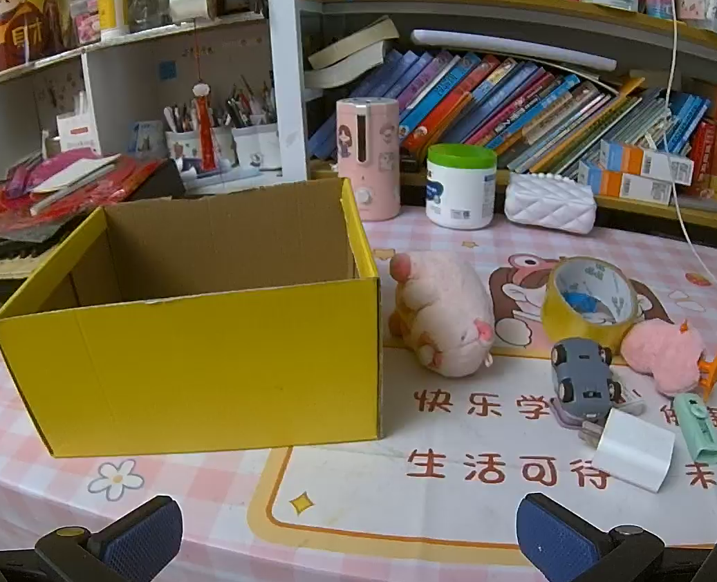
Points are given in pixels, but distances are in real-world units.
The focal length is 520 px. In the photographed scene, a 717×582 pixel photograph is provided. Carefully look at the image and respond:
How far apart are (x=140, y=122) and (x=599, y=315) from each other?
878 mm

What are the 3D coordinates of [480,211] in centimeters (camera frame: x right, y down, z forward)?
(15.6, -10.5, 65.4)

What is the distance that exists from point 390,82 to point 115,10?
0.51m

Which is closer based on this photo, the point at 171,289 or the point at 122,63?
the point at 171,289

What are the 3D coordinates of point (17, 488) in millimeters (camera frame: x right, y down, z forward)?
(-242, 129, 286)

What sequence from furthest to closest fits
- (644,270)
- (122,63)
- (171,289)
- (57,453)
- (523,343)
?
(122,63), (644,270), (171,289), (523,343), (57,453)

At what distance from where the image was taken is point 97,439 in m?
0.31

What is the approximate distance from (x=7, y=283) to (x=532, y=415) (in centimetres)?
66.5

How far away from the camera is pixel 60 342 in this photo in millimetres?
270

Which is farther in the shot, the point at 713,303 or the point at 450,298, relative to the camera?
the point at 713,303

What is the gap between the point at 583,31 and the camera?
70.5 centimetres

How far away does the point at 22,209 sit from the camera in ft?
2.25

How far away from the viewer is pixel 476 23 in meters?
0.73

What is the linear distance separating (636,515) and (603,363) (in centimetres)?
10.9

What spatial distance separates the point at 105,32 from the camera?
2.538 feet

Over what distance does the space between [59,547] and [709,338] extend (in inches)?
21.62

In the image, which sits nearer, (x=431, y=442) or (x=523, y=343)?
(x=431, y=442)

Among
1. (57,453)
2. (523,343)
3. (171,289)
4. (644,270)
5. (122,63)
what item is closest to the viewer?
(57,453)

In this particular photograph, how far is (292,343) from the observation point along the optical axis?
0.29m

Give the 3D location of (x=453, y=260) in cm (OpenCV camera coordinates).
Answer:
(7.5, -2.5, 40.2)

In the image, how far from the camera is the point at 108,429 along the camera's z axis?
0.30 metres

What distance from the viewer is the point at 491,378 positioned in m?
0.39

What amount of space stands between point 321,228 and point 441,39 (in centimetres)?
40.0
